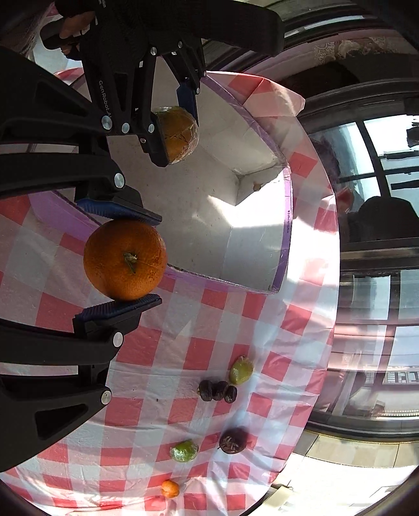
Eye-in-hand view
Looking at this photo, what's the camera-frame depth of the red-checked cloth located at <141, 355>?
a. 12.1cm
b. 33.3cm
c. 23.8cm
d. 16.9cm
c
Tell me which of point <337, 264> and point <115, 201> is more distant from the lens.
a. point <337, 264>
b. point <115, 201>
a
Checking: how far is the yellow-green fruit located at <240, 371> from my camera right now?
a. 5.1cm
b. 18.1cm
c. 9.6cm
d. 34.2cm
d
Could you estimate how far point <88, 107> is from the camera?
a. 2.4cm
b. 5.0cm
b
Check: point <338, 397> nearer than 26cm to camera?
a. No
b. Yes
a
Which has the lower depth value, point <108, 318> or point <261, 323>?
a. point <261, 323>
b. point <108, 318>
b
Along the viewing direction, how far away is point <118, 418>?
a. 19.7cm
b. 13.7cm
a
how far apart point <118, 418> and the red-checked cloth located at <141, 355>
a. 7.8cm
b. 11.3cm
b
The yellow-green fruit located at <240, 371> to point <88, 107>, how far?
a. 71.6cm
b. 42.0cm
b
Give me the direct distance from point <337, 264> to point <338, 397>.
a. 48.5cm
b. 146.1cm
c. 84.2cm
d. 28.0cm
a
